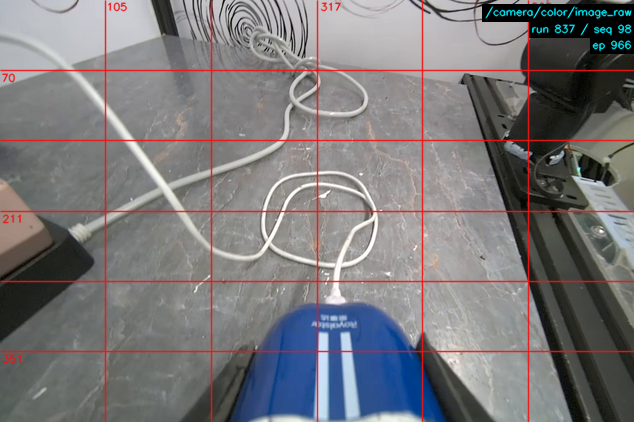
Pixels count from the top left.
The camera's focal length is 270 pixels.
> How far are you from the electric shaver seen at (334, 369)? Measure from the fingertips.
0.025m away.
